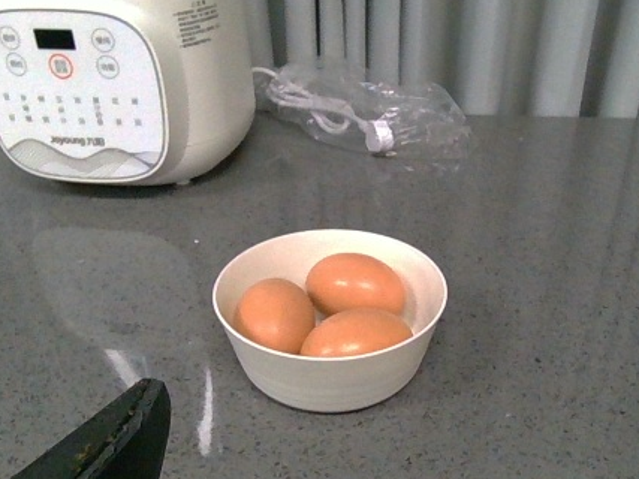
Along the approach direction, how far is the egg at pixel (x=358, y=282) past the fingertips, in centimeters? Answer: ~19.7 cm
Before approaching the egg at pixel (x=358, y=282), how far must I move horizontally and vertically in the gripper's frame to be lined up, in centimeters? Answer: Left: 0.5 cm, down: 10.1 cm
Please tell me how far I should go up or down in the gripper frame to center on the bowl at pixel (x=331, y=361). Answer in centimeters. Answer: Down: 9.5 cm
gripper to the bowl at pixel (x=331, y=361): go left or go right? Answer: Left
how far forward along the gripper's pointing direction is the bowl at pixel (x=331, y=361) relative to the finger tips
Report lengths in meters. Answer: ~0.124 m
